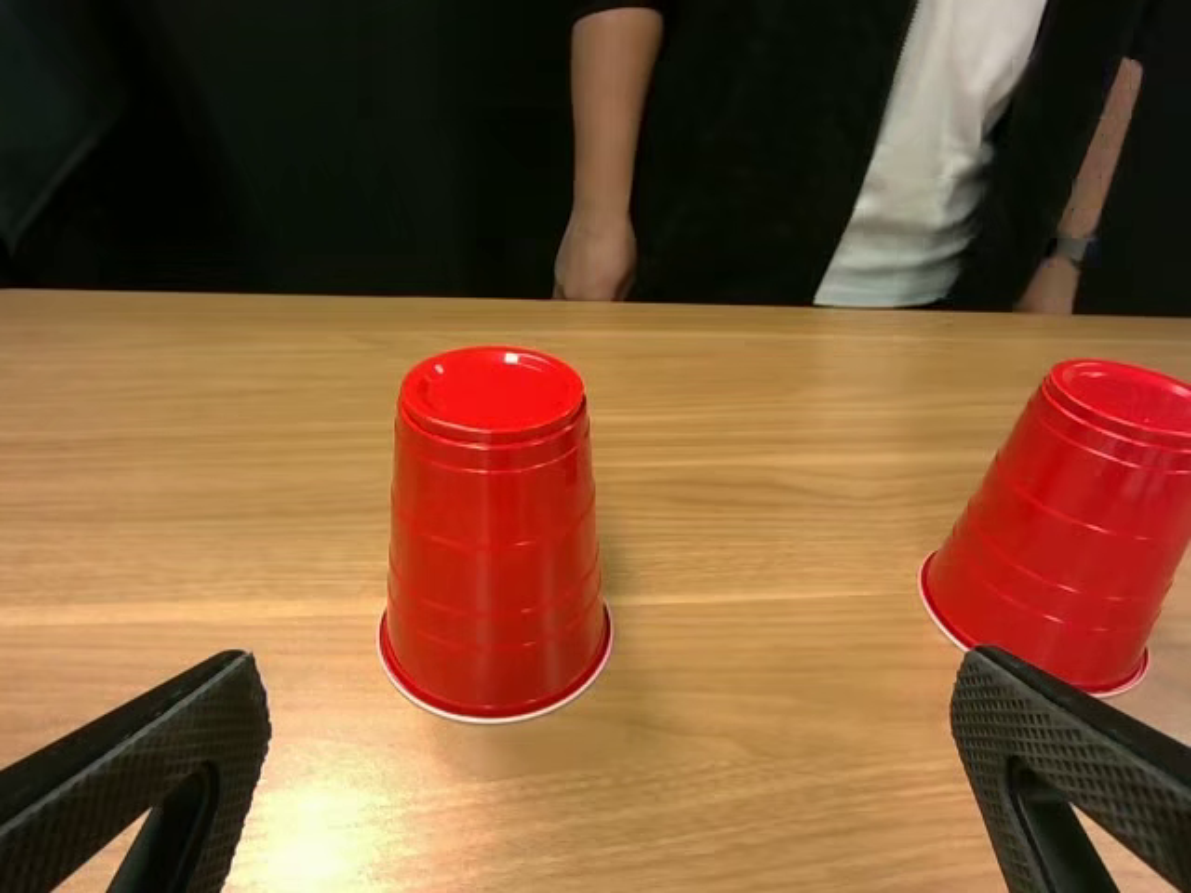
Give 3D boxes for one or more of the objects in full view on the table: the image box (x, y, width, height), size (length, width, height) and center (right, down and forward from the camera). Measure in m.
red plastic cup: [380, 346, 232, 376]; [0.072, 0.070, 0.112]; [-0.034, 0.036, 0.260] m

